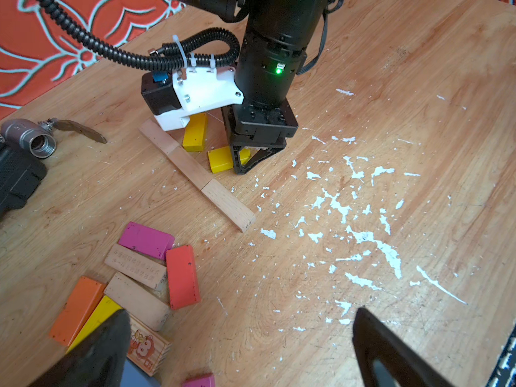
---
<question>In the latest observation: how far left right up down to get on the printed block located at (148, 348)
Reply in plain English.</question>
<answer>Before approaching the printed block located at (148, 348), the arm must first move 3.6 inches to the left and 5.6 inches down.</answer>
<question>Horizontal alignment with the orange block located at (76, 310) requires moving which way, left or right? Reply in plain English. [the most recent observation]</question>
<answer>Horizontally, the orange block located at (76, 310) is offset from the gripper to the left.</answer>
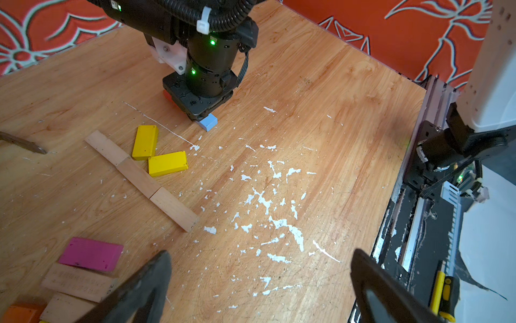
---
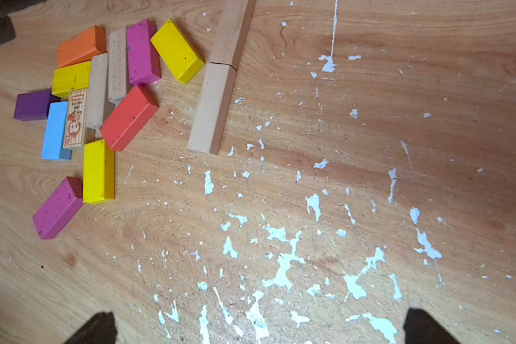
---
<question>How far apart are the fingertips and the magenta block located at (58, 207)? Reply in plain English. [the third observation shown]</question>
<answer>Distance from the fingertips to the magenta block located at (58, 207): 12.7 inches.</answer>
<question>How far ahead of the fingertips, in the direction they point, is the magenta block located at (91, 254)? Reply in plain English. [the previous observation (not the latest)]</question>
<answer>For the fingertips to be even with the magenta block located at (91, 254), the arm must advance 3.6 inches.</answer>
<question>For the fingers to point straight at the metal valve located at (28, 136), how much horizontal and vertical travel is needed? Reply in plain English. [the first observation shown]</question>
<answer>Getting the TCP in line with the metal valve located at (28, 136) takes 12.1 inches to the left and 0.4 inches up.</answer>
